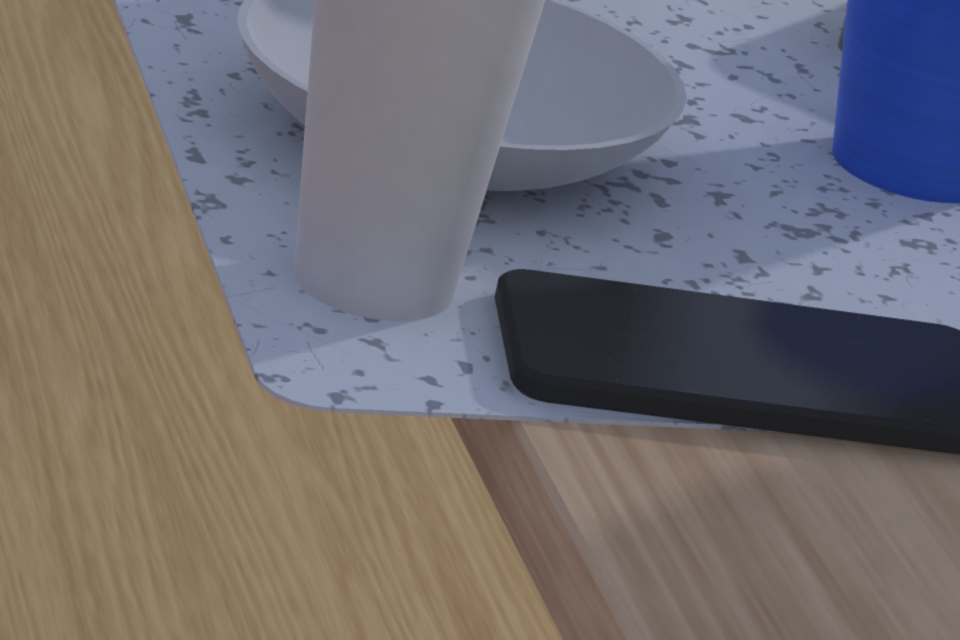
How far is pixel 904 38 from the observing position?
99.2 centimetres

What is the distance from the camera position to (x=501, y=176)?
3.026ft

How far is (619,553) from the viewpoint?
773 mm

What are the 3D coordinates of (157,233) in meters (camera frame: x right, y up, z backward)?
(-0.291, 0.078, -2.757)

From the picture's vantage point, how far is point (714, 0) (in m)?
1.160

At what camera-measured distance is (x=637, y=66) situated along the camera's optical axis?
3.302ft

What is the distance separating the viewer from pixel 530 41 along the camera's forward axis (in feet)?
2.759

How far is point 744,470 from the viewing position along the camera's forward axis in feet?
2.709

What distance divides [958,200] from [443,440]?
1504mm

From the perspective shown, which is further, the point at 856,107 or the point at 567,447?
the point at 856,107

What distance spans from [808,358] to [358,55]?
15.8 centimetres

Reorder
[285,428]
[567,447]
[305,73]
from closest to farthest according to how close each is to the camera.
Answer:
1. [567,447]
2. [305,73]
3. [285,428]

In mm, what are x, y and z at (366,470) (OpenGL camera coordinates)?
(-91, -120, -2438)

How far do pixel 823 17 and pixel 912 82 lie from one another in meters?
0.173

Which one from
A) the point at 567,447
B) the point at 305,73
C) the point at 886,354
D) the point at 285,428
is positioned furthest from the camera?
the point at 285,428

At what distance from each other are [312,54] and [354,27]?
0.087 feet

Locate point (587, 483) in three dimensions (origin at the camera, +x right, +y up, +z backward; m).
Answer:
(0.028, -0.043, -0.803)

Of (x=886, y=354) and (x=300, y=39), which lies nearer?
(x=886, y=354)

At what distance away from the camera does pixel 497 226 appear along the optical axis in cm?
93.5

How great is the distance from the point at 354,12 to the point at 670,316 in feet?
0.442

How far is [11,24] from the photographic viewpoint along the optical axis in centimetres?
313.5

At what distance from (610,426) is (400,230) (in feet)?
0.263

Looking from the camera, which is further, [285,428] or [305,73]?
[285,428]
